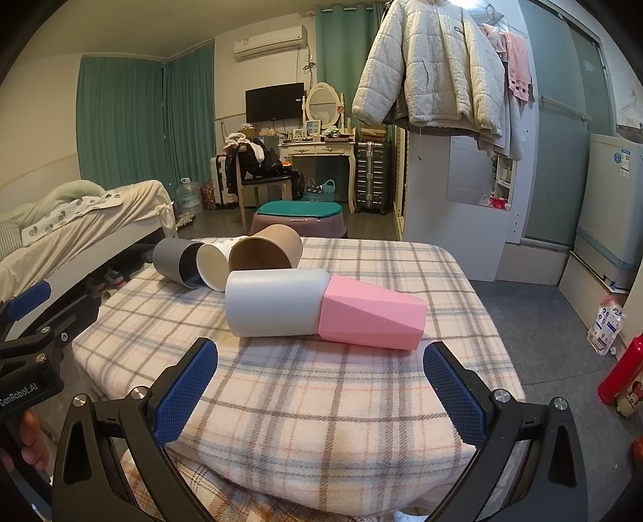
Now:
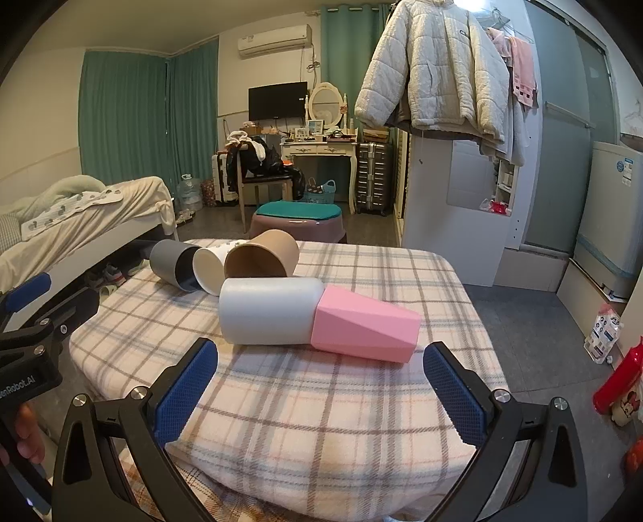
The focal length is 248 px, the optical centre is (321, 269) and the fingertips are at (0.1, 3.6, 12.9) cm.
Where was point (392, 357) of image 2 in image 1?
[400, 344]
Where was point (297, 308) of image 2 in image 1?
[303, 298]
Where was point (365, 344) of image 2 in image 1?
[374, 331]
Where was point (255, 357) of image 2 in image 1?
[263, 349]
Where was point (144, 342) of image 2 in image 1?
[149, 339]
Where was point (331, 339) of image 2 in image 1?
[339, 328]
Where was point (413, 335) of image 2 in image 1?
[420, 322]
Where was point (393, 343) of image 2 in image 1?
[401, 330]
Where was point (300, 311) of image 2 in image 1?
[306, 301]
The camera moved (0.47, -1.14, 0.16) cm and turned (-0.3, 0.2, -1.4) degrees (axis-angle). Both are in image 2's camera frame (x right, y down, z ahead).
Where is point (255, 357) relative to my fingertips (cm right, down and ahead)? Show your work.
Same point in image 1: (263, 349)
Lens distortion: too large to triangulate
Depth by eye ≈ 24.1 cm
Right of the camera ≈ -6.8 cm
Down from the camera ≈ 9.1 cm
From the fingertips = (right, down, depth) − fingertips = (-6.8, 9.1, 24.1) − (0.1, 3.6, 12.9) = (-6.9, 5.5, 11.2) cm
If I closed now, would that point be between the fingertips? no
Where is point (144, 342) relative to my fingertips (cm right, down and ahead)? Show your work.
Same point in image 1: (149, 339)
Lens distortion: too large to triangulate
Depth by eye ≈ 24.4 cm
Right of the camera ≈ -22.3 cm
Down from the camera ≈ 9.1 cm
From the fingertips = (right, down, depth) − fingertips = (-22.3, 9.1, 24.4) − (0.1, 3.6, 12.9) = (-22.4, 5.5, 11.5) cm
If I closed now, would that point be between the fingertips? no
